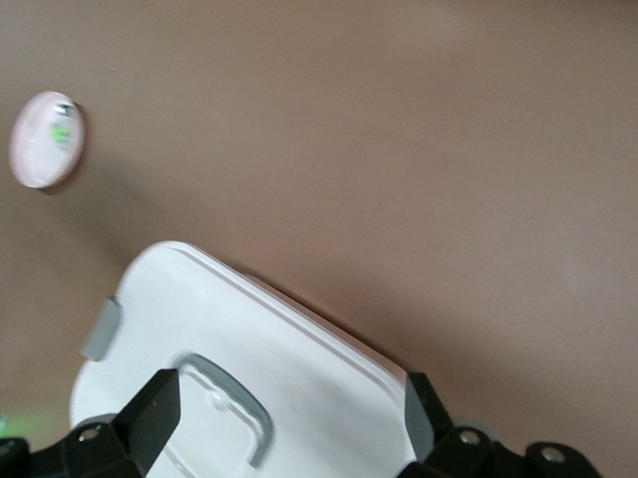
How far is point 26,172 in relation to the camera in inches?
29.34

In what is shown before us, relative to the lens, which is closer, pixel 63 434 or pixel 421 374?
pixel 421 374

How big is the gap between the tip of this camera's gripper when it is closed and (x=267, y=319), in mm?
176

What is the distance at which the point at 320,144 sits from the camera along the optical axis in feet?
1.619

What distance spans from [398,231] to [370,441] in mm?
229

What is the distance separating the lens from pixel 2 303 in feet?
2.420

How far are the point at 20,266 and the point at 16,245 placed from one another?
47mm

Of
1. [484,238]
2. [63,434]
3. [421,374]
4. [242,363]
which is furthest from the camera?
[63,434]

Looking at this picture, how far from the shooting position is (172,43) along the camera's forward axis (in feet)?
2.075

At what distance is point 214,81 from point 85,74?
323 mm

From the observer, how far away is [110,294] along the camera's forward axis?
61.9cm

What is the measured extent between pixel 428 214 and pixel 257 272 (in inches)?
9.01

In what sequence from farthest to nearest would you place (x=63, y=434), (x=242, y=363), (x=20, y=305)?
(x=20, y=305), (x=63, y=434), (x=242, y=363)

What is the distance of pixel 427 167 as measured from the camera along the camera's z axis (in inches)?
17.08

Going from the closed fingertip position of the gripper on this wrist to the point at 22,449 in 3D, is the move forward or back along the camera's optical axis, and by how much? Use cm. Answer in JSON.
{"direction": "back", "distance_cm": 6.0}

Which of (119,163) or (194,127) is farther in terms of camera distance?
(119,163)

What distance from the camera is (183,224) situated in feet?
1.874

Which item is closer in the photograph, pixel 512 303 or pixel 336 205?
pixel 512 303

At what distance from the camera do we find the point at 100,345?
0.394 metres

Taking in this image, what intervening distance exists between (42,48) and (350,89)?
71.5 cm

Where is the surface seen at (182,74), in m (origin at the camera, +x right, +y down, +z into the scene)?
(-0.222, -0.267, 0.613)

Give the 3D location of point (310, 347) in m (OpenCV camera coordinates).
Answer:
(-0.009, 0.087, 0.314)

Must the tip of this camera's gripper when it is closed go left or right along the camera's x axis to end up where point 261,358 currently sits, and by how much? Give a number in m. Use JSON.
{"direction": "left", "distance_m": 0.040}

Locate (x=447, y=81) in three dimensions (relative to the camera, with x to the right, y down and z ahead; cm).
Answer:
(14.3, -18.2, 43.7)

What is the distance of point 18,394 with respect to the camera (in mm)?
681

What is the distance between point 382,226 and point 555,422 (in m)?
0.254

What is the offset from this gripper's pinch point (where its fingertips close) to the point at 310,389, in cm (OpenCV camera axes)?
(0.2, 5.9, 14.3)
